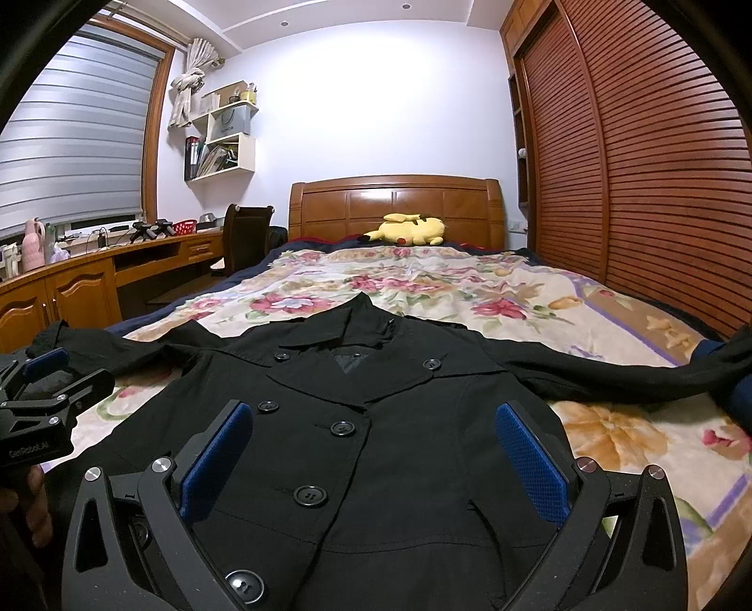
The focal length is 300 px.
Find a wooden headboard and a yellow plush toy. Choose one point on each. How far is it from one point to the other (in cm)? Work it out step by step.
Wooden headboard: pixel (395, 201), depth ≈ 165.3 cm
Yellow plush toy: pixel (414, 231), depth ≈ 150.2 cm
Offset in the image plane ≈ 24.6 cm
Depth offset = 165.3 − 150.2 = 15.1 cm
Distance = √(offset in the image plane² + depth offset²) = √(24.6² + 15.1²) = 28.9 cm
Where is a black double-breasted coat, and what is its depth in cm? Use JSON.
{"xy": [376, 414], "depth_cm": 21.5}
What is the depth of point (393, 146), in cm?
162.7
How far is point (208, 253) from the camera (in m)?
1.43
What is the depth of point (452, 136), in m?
1.58
